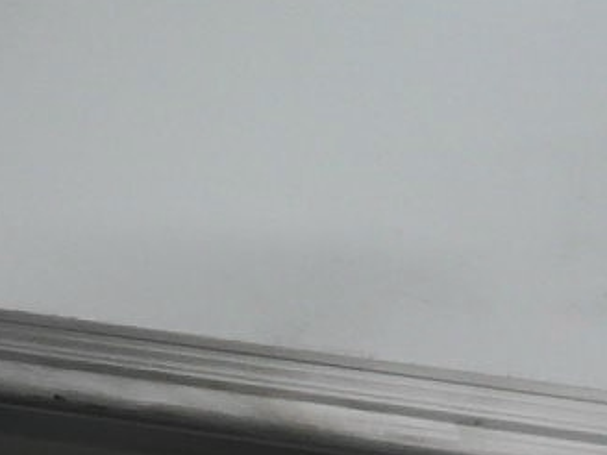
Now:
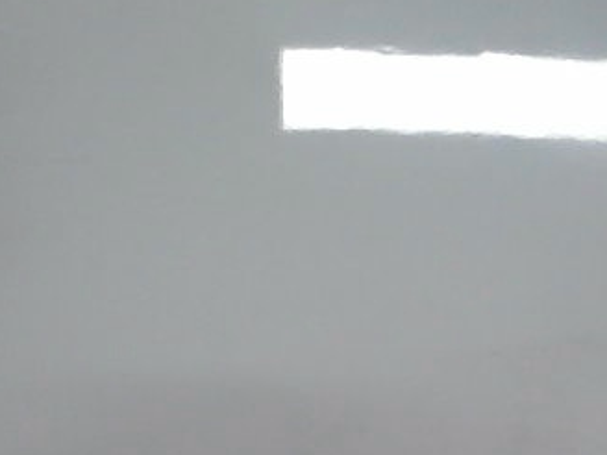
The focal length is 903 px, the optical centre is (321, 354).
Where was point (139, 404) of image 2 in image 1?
[154, 200]
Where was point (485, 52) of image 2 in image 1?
out of view
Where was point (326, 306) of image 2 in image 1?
[360, 91]
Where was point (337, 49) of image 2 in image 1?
out of view
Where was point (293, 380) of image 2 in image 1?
[322, 174]
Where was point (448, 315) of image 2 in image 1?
[497, 101]
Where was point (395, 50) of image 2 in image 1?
out of view
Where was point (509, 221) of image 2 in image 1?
out of view
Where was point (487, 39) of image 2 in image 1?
out of view
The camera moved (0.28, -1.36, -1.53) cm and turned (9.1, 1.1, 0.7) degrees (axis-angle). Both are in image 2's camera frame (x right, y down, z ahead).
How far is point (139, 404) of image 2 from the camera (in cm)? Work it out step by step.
Same point in image 1: (154, 200)
Lens distortion: small
Corrected for the turn = (154, 200) rotated by (-9.1, -1.1, -0.7) degrees = (137, 347)
Disparity in y = 347 − 404 = -57 px
Pixels from centre = 347 − 354 = -7 px
Depth = (focal length × move down − pixels from centre × move ahead) ÷ disparity = (903 × (-1.36) − (-7) × (-1.53)) ÷ (-57) = (-1228.08 − 10.71) ÷ (-57) = -1238.79 ÷ (-57) = 21.7 cm
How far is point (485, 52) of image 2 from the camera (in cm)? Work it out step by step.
Same point in image 1: out of view, so can't triangulate
Depth ≈ 22.4 cm
